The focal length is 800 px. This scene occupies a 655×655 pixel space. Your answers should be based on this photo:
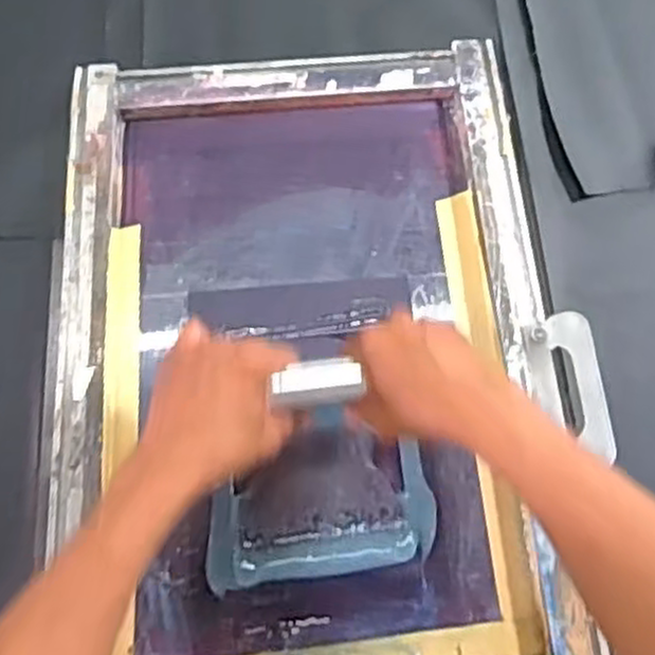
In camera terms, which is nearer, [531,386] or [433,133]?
[531,386]

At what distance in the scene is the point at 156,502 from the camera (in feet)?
1.647

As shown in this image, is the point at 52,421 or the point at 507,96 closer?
the point at 52,421

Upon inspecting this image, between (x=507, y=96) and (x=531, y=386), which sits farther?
(x=507, y=96)

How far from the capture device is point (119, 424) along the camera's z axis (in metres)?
0.667

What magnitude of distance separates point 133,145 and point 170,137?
1.41 inches

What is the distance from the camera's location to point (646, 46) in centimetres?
75.9

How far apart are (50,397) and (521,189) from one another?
17.27 inches

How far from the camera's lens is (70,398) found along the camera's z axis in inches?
25.82

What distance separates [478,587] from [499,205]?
307 millimetres

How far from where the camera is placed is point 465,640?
0.643 m

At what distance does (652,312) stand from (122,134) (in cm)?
50.7

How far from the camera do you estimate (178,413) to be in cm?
52.3

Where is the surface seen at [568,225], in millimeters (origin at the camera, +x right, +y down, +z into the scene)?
(221, -94, 717)

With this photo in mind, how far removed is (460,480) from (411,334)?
17.8 centimetres

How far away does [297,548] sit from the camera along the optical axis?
656 millimetres

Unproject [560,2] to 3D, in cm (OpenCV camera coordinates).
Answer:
(24.2, -33.5, 77.0)

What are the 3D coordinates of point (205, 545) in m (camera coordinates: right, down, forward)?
(-0.092, 0.160, 0.654)

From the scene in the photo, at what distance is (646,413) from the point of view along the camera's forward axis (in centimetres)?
68.2

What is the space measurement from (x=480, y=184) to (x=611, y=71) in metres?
0.199

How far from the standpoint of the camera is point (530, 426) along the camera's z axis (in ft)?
1.582
